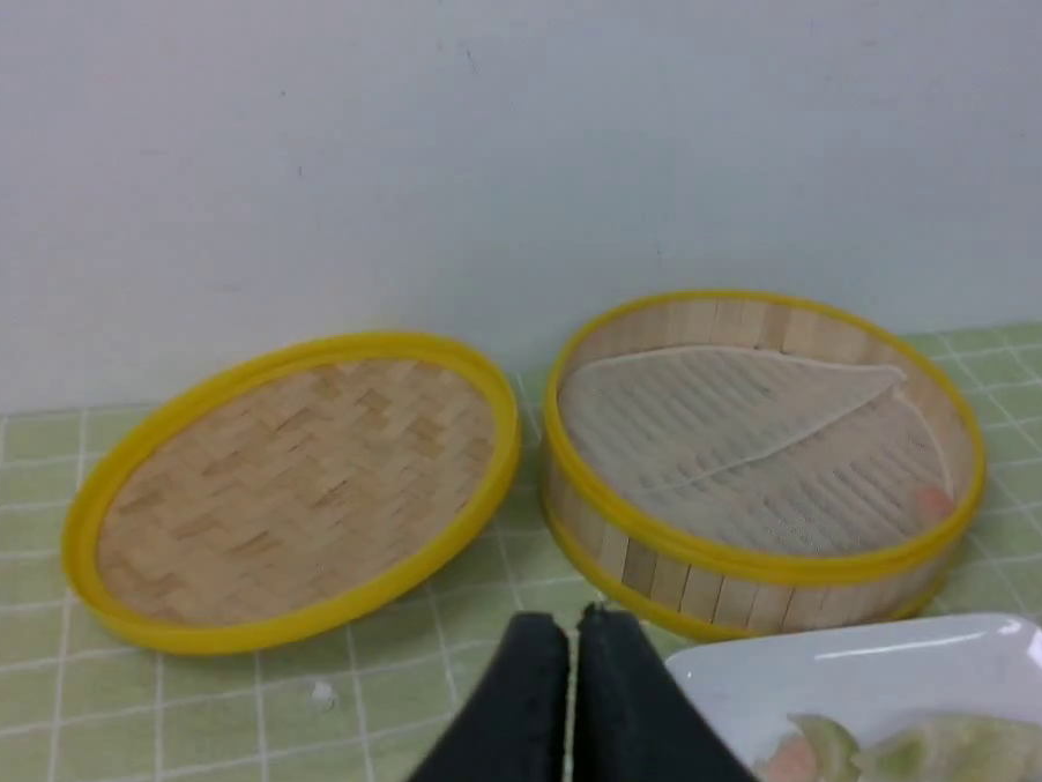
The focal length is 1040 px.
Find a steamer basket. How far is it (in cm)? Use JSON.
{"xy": [766, 572], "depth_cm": 52.2}
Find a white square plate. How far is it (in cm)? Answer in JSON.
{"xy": [916, 663], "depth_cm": 54.8}
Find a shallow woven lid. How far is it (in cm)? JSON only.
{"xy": [297, 490], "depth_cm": 61.4}
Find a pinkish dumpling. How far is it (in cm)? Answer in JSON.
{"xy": [790, 767], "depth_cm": 50.1}
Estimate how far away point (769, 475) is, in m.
0.628
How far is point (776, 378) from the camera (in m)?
0.699
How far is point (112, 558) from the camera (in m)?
0.573
